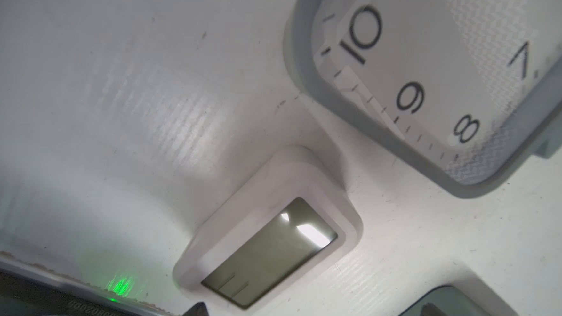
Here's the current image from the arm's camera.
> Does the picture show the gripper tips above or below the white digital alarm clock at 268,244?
below
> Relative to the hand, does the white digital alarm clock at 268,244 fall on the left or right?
left
